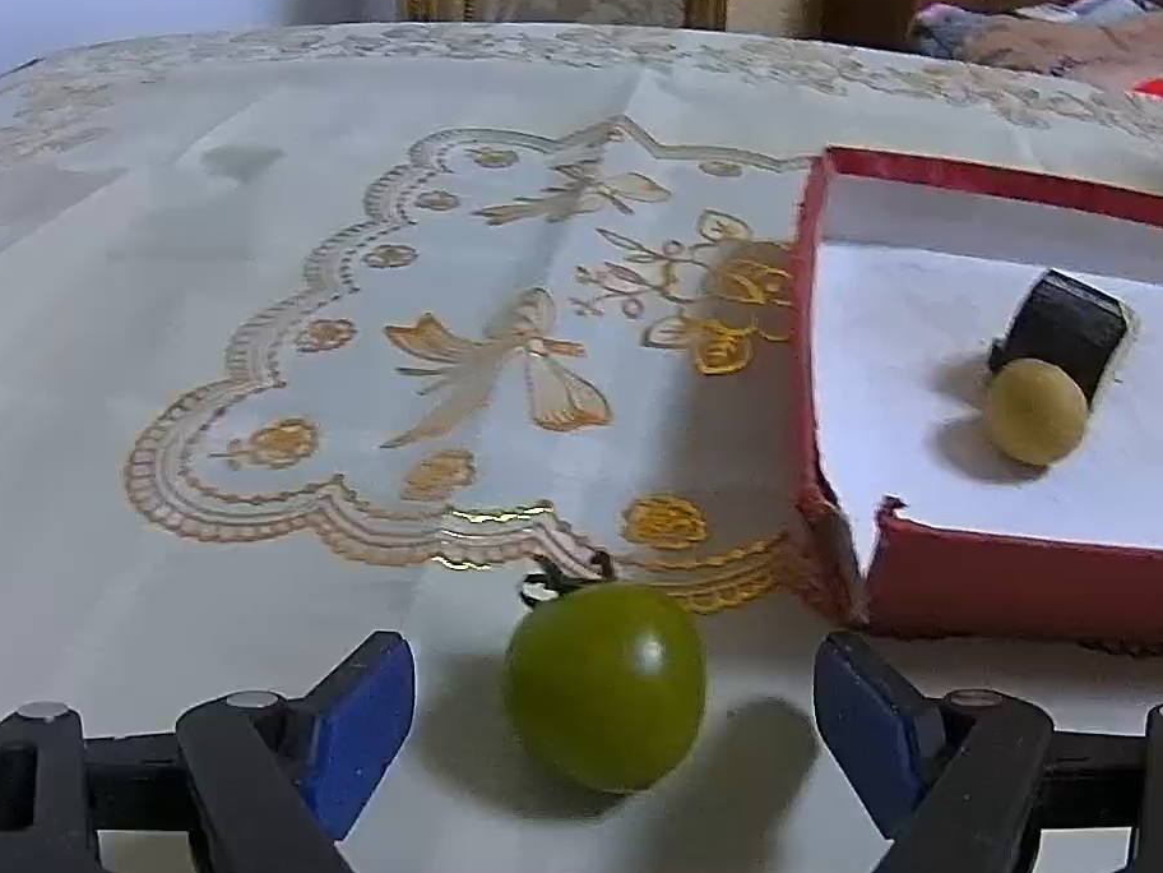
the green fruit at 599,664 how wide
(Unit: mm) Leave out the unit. 32
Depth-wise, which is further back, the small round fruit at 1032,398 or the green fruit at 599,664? small round fruit
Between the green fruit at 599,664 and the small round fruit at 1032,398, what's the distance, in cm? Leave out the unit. 14.0
